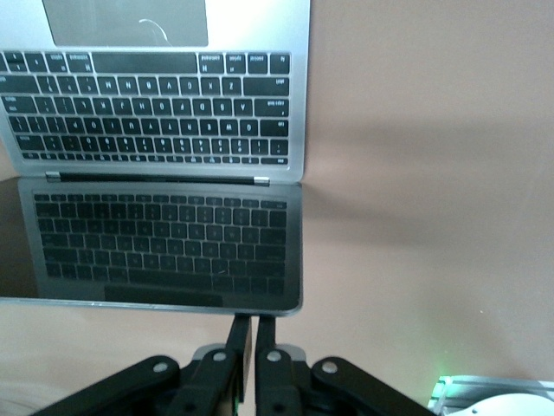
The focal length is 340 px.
Q1. What's the spatial distance between the spot at pixel (272, 29) and the spot at pixel (11, 205)? (in centimeters)
A1. 26.5

Q2. Looking from the camera, how much further away is the spot at pixel (319, 100) than the spot at pixel (157, 378)? (in centimeters)
A2. 20.5

Q3. How far does the camera sit from the spot at pixel (216, 305)? (in centimeters)
A3. 16.9

